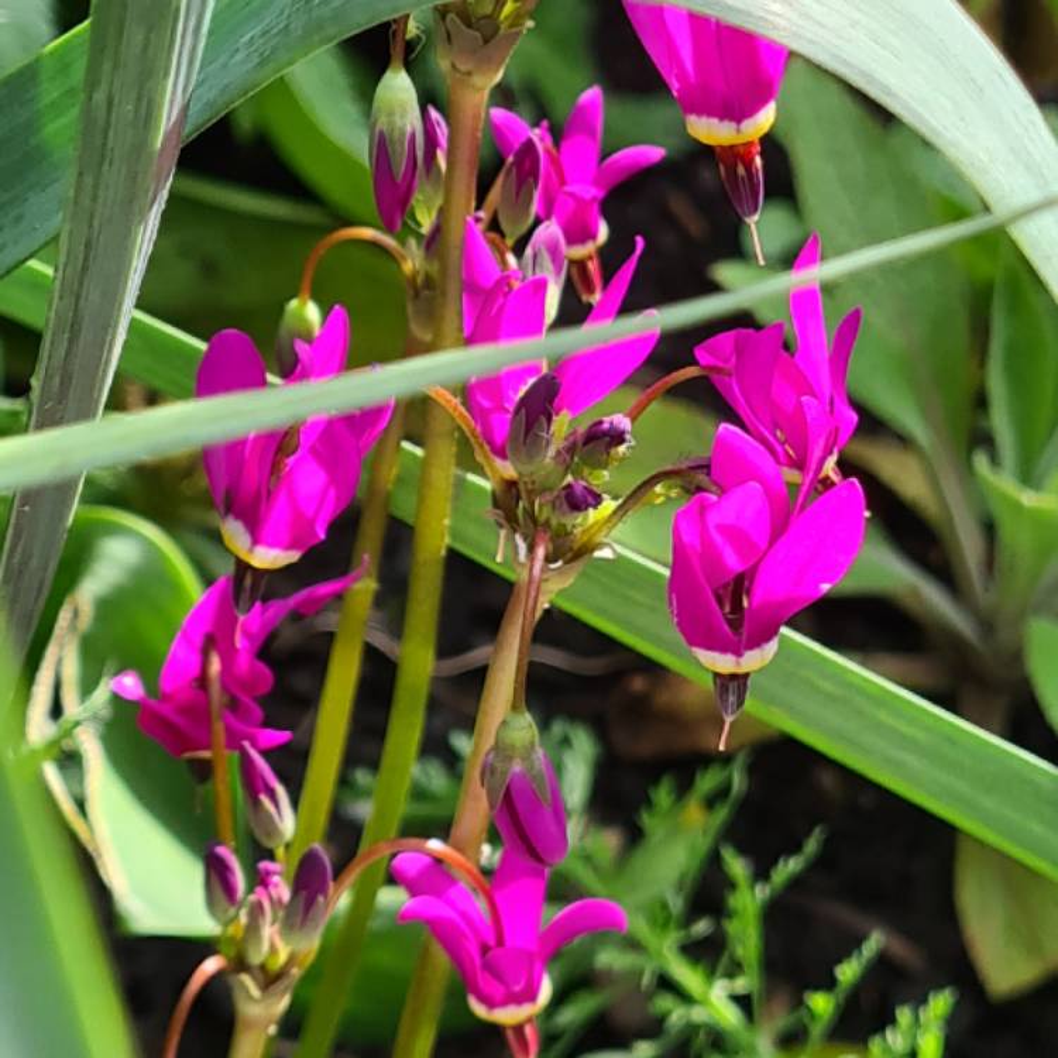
Q1. Estimate the camera's range to the magenta flower at (291, 460). [cm] Roughly is fine. Format: JSON
A1. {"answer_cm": 19}

Q2. Estimate the camera's range to the yellow ring on flower at (731, 129). [cm] Roughly is fine. Format: JSON
A2. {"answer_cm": 19}

Q3. Estimate the camera's range to the unopened bud cluster at (270, 899). [cm] Roughly is fine. Format: JSON
A3. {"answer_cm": 20}

Q4. Estimate the camera's range to the green stem at (349, 651). [cm] Roughly is fine. Format: JSON
A4. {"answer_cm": 22}

Q5. Estimate the camera's range to the broad green leaf at (130, 761). [cm] Roughly is fine. Format: JSON
A5. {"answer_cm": 26}

